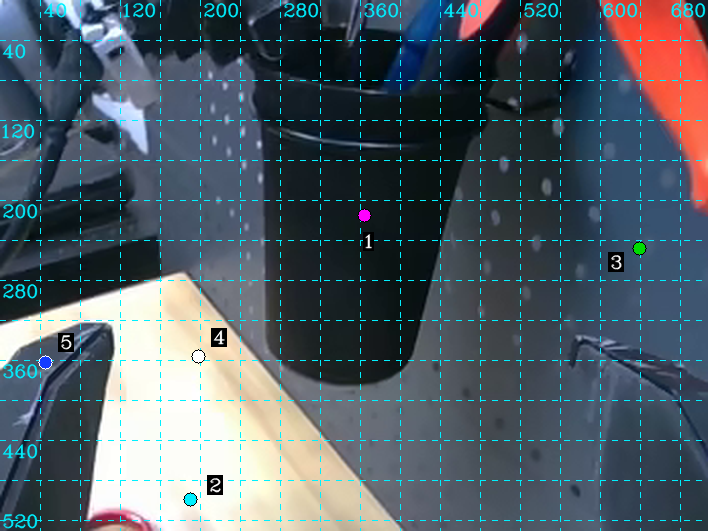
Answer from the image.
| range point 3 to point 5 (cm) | 23.4 |
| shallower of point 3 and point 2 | point 3 |
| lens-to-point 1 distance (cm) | 26.9 |
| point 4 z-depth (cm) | 64.2 |
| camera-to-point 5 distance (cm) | 10.2 |
